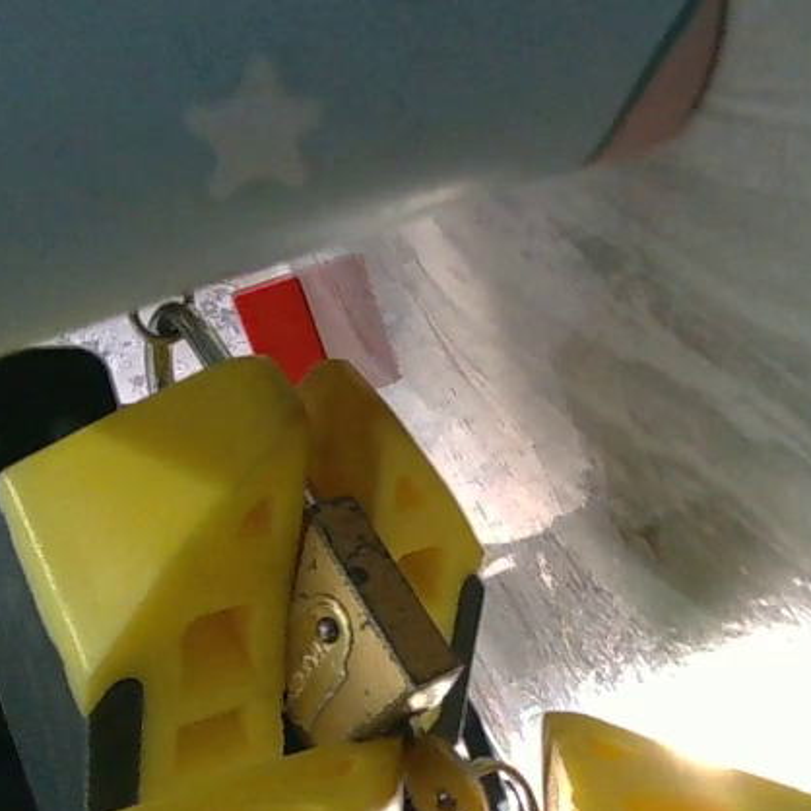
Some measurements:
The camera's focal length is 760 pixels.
is the brass padlock on the right or left of the robot hand in this shot?
left
Which way, up or down in the image, would the brass padlock have to slide to end up at the small key?
down
